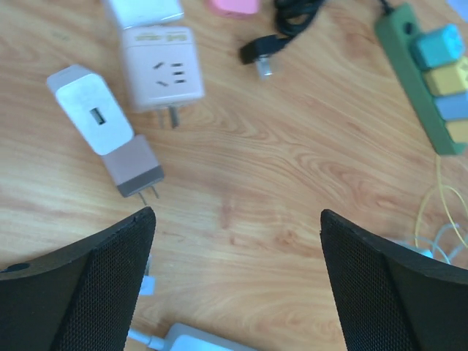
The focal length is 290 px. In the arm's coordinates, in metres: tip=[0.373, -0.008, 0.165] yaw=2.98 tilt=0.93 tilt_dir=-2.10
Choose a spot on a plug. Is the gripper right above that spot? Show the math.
Plug: at (82, 91)
Going straight down, the gripper lands at: (172, 195)
Offset right in the picture ≈ -0.076 m
Offset up in the picture ≈ 0.076 m
Picture right, in the arm's axes = (cos(yaw), sin(yaw)) = (cos(2.98), sin(2.98)) = (-0.987, 0.161)
Picture up, in the arm's axes = (-sin(yaw), cos(yaw)) = (-0.161, -0.987)
Move = offset right × picture right + offset up × picture up = -0.076 × (-0.987, 0.161) + 0.076 × (-0.161, -0.987) = (0.063, -0.087) m
New position = tip + move = (0.373, -0.008) + (0.063, -0.087) = (0.436, -0.095) m
Length of the move = √(0.063² + (-0.087)²) = 0.107 m
Lined up (within 0.02 m)? 0.107 ≥ 0.02, so no
